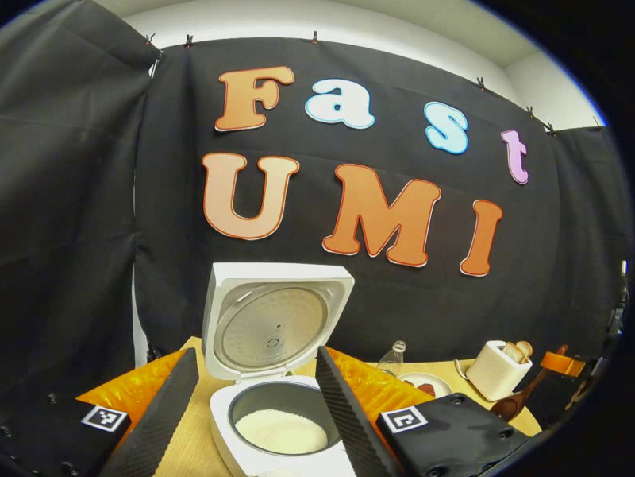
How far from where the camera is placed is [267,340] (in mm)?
353

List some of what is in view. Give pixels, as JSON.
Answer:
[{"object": "dark wooden spoon", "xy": [515, 402]}, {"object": "white rice cooker", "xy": [276, 468]}]

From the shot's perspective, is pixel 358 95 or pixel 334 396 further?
pixel 358 95

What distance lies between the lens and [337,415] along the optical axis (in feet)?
0.310

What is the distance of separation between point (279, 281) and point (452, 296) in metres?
0.766

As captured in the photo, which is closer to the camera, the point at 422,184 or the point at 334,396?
the point at 334,396

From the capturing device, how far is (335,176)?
2.462ft

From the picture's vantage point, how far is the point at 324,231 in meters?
0.765

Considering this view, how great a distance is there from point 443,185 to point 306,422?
2.765 feet

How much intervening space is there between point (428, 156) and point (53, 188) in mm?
1119

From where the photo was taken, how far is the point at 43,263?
1.122ft

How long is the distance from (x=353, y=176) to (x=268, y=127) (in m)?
0.316

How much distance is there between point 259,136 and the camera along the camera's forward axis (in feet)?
2.399

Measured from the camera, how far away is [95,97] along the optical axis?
1.398ft

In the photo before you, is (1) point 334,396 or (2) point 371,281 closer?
(1) point 334,396

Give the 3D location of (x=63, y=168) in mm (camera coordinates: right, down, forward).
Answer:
(-634, -230, 384)

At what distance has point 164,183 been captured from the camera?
28.83 inches

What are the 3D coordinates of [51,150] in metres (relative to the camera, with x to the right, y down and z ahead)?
(-0.632, -0.275, 0.326)
